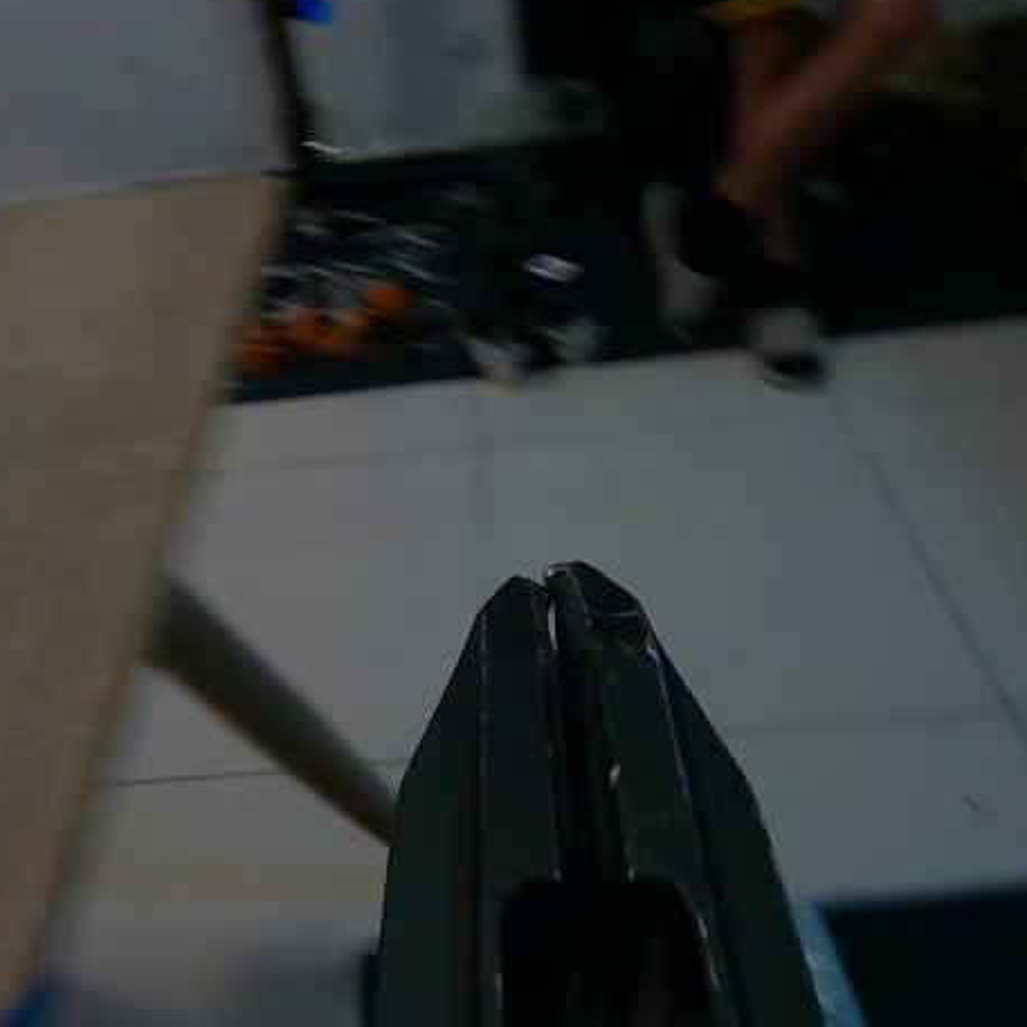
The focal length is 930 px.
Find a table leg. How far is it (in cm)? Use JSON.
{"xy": [198, 646], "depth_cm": 49.5}
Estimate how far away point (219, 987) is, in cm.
83.3
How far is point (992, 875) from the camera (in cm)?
83.9
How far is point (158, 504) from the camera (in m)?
0.294
